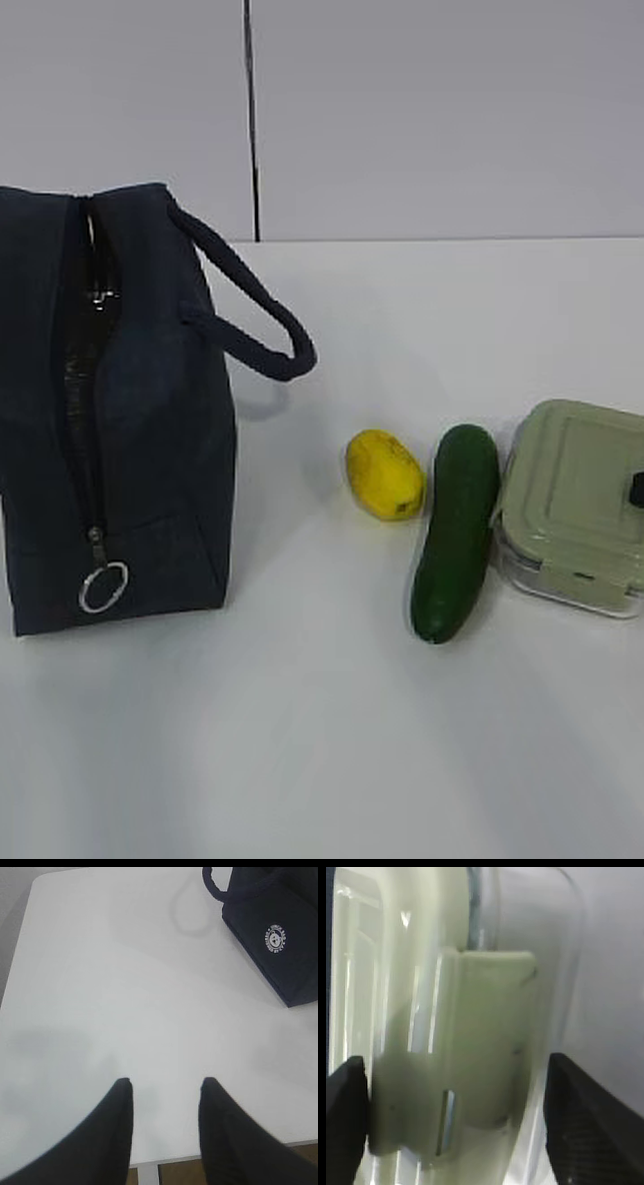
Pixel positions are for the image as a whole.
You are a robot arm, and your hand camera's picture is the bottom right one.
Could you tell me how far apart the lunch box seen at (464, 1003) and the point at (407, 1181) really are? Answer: 50 millimeters.
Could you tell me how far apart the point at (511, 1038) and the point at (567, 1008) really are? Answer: 44 millimeters.
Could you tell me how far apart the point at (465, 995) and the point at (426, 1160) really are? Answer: 41 millimeters.
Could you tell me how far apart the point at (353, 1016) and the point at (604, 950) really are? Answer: 84 millimeters.
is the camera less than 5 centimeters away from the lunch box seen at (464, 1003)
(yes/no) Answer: No.
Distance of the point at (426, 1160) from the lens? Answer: 97 millimeters.
